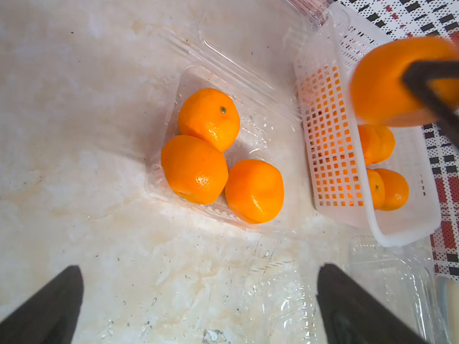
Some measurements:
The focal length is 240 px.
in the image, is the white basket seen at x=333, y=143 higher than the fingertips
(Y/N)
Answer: Y.
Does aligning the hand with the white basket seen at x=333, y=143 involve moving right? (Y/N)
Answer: Y.
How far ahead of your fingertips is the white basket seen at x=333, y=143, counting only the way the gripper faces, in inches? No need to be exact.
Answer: 10 in.
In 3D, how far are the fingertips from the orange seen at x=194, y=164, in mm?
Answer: 142 mm.
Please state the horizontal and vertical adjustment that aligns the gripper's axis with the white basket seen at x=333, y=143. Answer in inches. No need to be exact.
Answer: 8 in right and 3 in down.
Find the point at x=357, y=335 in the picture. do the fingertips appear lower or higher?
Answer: Higher.
